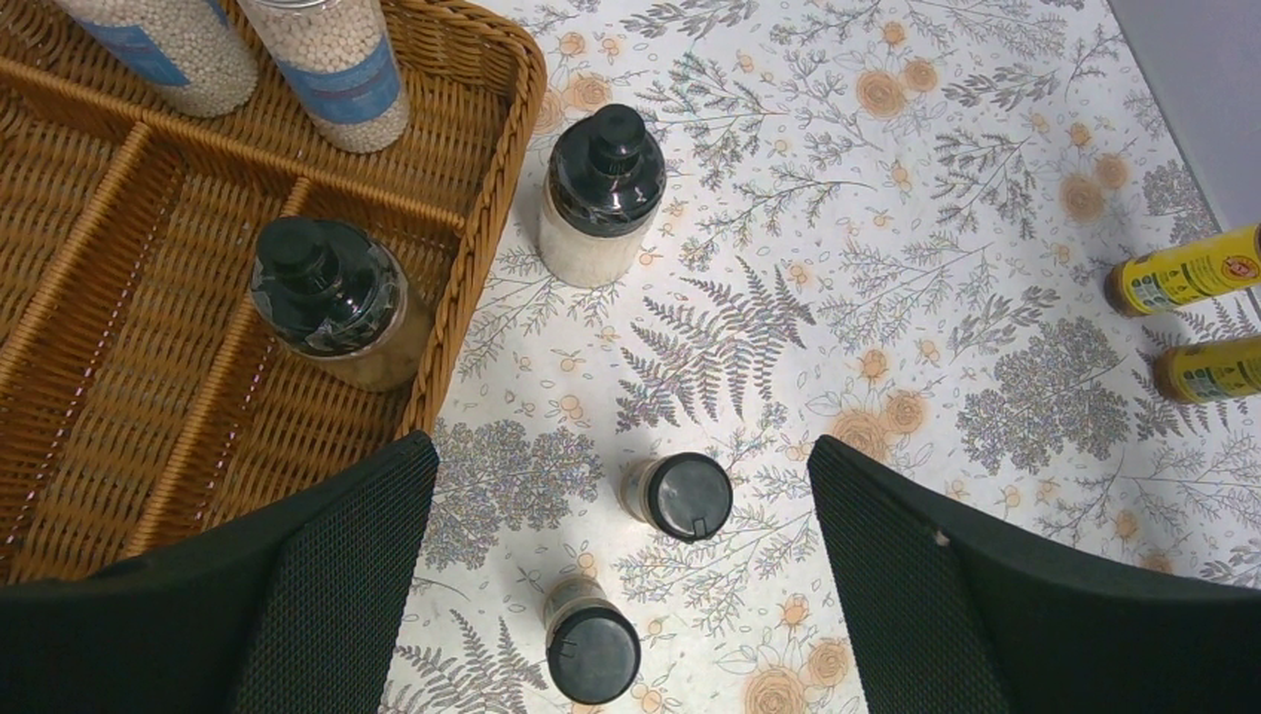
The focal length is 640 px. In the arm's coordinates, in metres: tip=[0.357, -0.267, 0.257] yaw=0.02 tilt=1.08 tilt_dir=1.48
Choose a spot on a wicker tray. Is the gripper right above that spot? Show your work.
Wicker tray: pixel (89, 298)
Going straight down, the gripper lands at: (549, 472)
Gap right in the image ≈ -0.243 m
Gap up in the image ≈ 0.087 m
Image right, in the arm's axes = (cos(yaw), sin(yaw)) = (cos(0.02), sin(0.02)) = (1.000, 0.020)
Image up, in the arm's axes = (-sin(yaw), cos(yaw)) = (-0.020, 1.000)
Move = gap right × image right + gap up × image up = -0.243 × (1.000, 0.020) + 0.087 × (-0.020, 1.000) = (-0.245, 0.082) m
Goal = tip + move = (0.357, -0.267) + (-0.245, 0.082) = (0.112, -0.185) m
Length of the move = √((-0.245)² + 0.082²) = 0.258 m
Lined up (within 0.02 m)? 0.258 ≥ 0.02, so no
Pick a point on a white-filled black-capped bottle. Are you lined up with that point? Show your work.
White-filled black-capped bottle: pixel (598, 194)
Going straight down, the gripper lands at: (549, 472)
Gap right in the image ≈ 0.012 m
Gap up in the image ≈ 0.128 m
Image right, in the arm's axes = (cos(yaw), sin(yaw)) = (cos(0.02), sin(0.02)) = (1.000, 0.020)
Image up, in the arm's axes = (-sin(yaw), cos(yaw)) = (-0.020, 1.000)
Move = gap right × image right + gap up × image up = 0.012 × (1.000, 0.020) + 0.128 × (-0.020, 1.000) = (0.009, 0.128) m
Goal = tip + move = (0.357, -0.267) + (0.009, 0.128) = (0.366, -0.139) m
Length of the move = √(0.009² + 0.128²) = 0.128 m
Lined up (within 0.02 m)? 0.128 ≥ 0.02, so no
